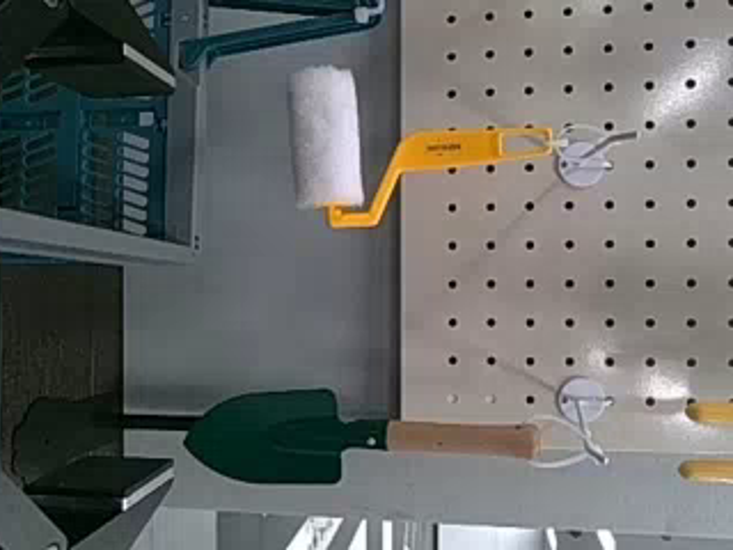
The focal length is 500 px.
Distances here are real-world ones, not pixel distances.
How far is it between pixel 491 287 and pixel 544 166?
9.9 centimetres

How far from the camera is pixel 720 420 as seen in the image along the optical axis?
250mm

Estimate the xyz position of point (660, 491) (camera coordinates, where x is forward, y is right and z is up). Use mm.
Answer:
(356, 226, -167)

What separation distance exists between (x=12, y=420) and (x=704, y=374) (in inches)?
19.68

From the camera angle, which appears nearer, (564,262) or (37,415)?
(564,262)

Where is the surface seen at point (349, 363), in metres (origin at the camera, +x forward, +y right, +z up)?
(0.420, -0.013, -0.074)

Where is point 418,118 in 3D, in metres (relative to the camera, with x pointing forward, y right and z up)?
(0.379, 0.040, 0.121)

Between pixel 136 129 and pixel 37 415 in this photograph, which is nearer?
pixel 136 129

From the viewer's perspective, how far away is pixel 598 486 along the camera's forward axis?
0.366 metres

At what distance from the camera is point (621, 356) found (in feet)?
1.130

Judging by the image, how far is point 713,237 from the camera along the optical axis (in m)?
0.331

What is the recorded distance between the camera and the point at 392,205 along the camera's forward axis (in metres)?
0.411

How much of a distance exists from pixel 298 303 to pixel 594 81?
11.47 inches

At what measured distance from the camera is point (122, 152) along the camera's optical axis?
0.320 m

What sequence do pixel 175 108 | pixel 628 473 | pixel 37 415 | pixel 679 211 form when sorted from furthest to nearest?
pixel 37 415, pixel 628 473, pixel 679 211, pixel 175 108

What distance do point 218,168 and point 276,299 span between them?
12.5 cm

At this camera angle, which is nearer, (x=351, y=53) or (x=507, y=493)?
(x=507, y=493)

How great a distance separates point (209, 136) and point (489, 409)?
0.330 meters

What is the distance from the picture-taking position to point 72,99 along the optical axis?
0.324 meters

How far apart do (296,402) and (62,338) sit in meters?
0.232

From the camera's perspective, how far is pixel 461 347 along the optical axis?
0.370 meters

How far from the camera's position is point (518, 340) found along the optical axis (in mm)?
361

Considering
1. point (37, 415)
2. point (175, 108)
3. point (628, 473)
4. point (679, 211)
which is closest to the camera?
point (175, 108)
